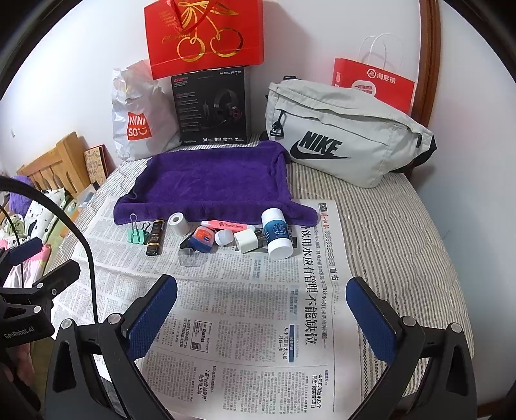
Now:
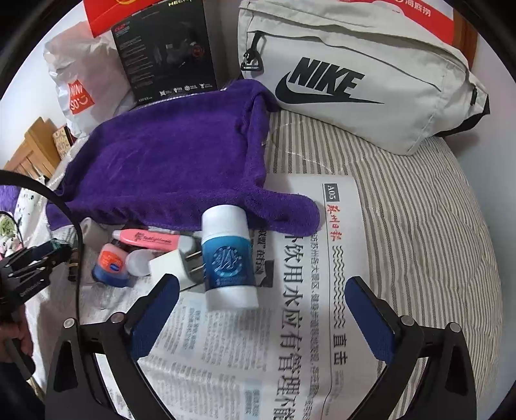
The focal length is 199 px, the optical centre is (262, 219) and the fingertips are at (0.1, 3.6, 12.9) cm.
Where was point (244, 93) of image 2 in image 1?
[270, 150]
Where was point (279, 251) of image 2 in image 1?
[298, 233]
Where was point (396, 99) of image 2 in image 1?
[361, 154]
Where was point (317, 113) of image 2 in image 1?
[314, 165]
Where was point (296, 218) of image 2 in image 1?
[307, 217]
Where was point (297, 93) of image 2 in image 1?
[303, 153]
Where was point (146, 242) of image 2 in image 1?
[227, 226]
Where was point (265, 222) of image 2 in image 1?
[291, 219]
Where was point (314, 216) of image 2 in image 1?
[315, 217]
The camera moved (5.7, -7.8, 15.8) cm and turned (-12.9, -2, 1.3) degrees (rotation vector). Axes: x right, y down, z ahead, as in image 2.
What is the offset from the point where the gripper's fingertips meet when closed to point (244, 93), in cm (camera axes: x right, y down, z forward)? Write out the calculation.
Same point in image 1: (270, 150)
Lens distortion: too large to triangulate
Depth by eye ≈ 24.7 cm
Right of the camera ≈ -2.6 cm
Down from the camera ≈ -18.5 cm
From the fingertips = (right, down, depth) - fingertips = (-2.6, -18.5, 24.7) - (0.1, 3.6, 12.9) = (-2.7, -22.1, 11.8) cm
Would the fingertips close on that exact spot? no
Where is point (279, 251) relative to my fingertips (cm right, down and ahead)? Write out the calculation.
Same point in image 1: (298, 233)
Lens distortion: small
Corrected for the turn = (298, 233) rotated by (12.9, 2, -1.3) degrees = (305, 187)
Shift in y = 187 - 251 = -64 px
Pixels from centre = 187 - 219 = -32 px
Depth = (focal length · move down - pixels from centre · move ahead) / shift = (199 · (-7.8) - (-32) · 15.8) / (-64) = (-1552.2 - (-505.6)) / (-64) = -1046.6 / (-64) = 16.4 cm
Right of the camera = (x - centre x) · depth / focal length = (279 - 262) · 16.4 / 199 = 1.4 cm
Down from the camera = (y - centre y) · depth / focal length = (251 - 219) · 16.4 / 199 = 2.6 cm
From the fingertips = (right, down, depth) - fingertips = (1.4, 2.6, 16.4) - (0.1, 3.6, 12.9) = (1.3, -1.0, 3.5) cm
Would the fingertips close on that exact spot? no
